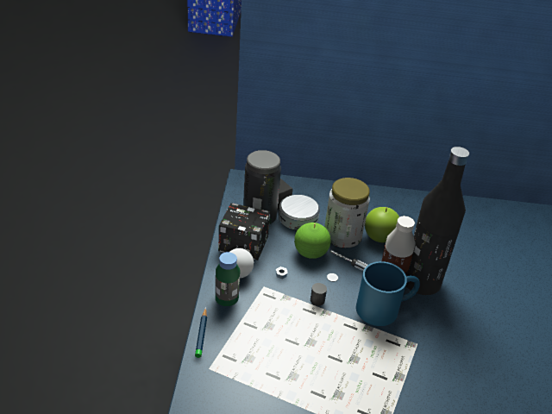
lens-to-bottle @ (227, 280) distance	3.7 ft.
camera-to-jar @ (347, 211) distance	4.1 ft.
Distance (the bottle @ (227, 280), the can @ (298, 211))	0.9 ft.
range to the spot at pixel (327, 386)	3.5 ft.
the can @ (298, 211) camera range	4.4 ft.
distance the spot at pixel (316, 159) to the jar @ (347, 211)	1.5 ft.
